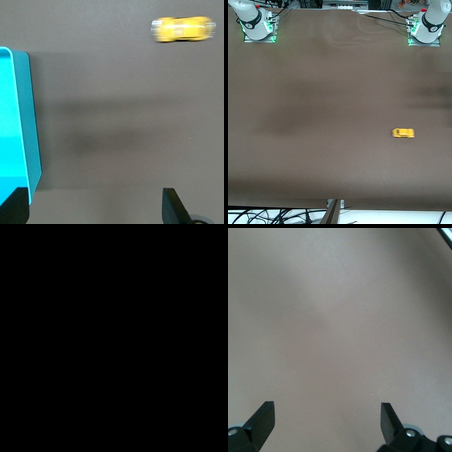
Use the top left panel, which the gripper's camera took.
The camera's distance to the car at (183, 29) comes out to 47.1 centimeters.
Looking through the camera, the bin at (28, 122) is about 46.0 centimeters away.
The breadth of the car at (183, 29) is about 4.6 centimeters.
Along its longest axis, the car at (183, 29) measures 13.4 centimeters.
